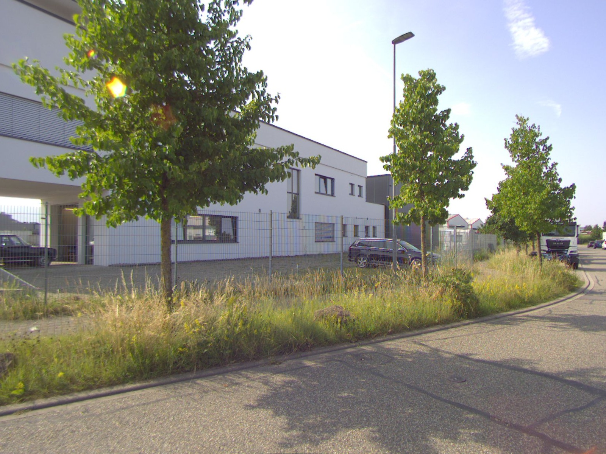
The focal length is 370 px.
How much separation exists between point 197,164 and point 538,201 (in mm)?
12119

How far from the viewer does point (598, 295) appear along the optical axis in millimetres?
10862

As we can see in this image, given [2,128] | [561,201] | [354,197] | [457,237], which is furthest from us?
[354,197]

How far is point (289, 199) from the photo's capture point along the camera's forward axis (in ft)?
93.1

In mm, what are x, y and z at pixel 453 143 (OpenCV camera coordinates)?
(3058, -1639, 7688)

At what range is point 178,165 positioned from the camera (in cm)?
455

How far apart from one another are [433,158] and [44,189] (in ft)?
57.9

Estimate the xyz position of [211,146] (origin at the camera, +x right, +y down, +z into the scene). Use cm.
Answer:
(-118, -98, 474)

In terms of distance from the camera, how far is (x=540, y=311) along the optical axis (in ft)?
27.6

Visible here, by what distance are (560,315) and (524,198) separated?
5714mm

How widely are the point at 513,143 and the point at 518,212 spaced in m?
2.40

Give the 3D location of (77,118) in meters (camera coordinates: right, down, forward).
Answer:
(-2.64, -1.22, 4.32)

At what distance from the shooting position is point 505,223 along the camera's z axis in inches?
968

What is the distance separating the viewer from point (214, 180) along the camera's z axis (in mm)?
5298

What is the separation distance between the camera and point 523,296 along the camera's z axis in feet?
30.9

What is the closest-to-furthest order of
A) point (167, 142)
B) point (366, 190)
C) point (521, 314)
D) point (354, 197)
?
point (167, 142), point (521, 314), point (354, 197), point (366, 190)

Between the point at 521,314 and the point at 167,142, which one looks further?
the point at 521,314

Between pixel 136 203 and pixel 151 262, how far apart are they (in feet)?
46.3

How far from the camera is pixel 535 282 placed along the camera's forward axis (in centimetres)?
1071

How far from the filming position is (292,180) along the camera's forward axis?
31.5 m

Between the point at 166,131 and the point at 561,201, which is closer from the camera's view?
the point at 166,131

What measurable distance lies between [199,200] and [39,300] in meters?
5.42

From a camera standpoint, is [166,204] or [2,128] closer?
[166,204]
